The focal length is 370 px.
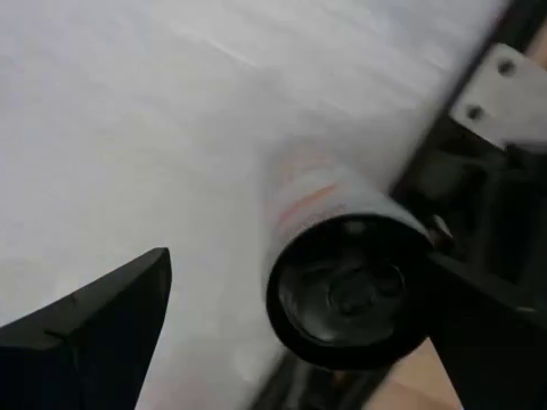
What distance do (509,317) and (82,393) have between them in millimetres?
79

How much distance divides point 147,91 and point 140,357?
0.662 ft

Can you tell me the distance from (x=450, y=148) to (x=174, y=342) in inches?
9.77

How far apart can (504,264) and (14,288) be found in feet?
1.067

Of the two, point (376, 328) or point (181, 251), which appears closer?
point (376, 328)

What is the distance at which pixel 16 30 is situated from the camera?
0.749 feet

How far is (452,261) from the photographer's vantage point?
0.314 ft

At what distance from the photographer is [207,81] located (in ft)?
0.795

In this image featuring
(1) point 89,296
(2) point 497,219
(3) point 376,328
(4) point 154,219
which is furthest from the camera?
(4) point 154,219

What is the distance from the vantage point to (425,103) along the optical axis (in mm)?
252

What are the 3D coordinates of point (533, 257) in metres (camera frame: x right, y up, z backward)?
(0.088, -0.018, -0.127)

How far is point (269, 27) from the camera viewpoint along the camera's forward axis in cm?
23.4

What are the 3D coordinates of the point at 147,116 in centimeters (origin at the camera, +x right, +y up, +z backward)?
(-8.6, 6.0, -24.7)

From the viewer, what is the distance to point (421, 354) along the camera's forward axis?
294 mm

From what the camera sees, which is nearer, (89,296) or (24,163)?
(89,296)

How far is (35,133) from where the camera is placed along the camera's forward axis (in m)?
0.247

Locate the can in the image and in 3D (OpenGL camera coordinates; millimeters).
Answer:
[345,273], at (21, -21, -111)

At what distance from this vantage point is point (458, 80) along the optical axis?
248 mm
